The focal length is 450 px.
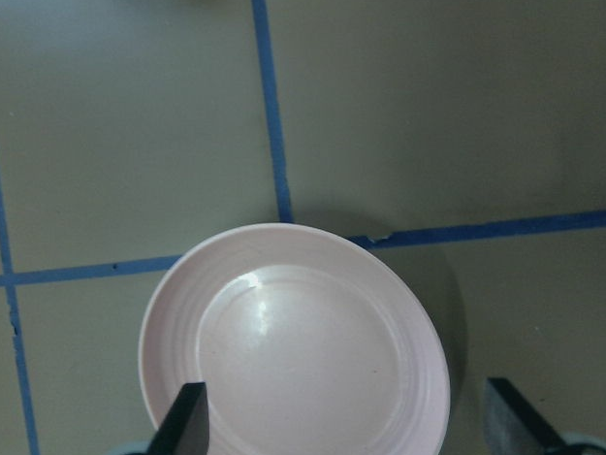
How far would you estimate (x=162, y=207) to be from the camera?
33.9 cm

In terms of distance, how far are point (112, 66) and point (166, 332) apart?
0.20 meters

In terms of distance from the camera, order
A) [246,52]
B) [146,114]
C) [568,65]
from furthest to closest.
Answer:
1. [146,114]
2. [246,52]
3. [568,65]

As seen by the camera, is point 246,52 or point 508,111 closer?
point 508,111

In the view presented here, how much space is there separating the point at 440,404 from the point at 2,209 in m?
0.37

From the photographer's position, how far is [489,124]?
0.927 feet

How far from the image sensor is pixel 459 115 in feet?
0.94

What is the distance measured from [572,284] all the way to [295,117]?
0.21 m

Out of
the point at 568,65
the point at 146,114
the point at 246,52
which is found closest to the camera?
the point at 568,65

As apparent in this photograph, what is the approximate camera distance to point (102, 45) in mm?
343

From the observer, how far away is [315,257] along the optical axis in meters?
0.29

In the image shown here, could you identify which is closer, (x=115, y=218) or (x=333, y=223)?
(x=333, y=223)

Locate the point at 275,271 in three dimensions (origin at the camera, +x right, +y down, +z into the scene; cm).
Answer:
(-1.9, 3.0, 30.7)

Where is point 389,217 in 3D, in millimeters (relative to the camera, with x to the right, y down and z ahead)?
(58, -6, 300)

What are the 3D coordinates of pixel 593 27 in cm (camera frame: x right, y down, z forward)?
(17.4, -11.9, 26.6)

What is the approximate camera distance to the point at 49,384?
14.63 inches

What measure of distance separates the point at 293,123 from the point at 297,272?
102 mm

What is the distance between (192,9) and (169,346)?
0.792 feet

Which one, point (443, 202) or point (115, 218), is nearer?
point (443, 202)

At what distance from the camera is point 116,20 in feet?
1.11

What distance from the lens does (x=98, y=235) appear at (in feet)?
1.16

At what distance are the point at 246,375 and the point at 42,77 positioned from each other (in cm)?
28.2

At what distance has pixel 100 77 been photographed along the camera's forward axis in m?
0.34
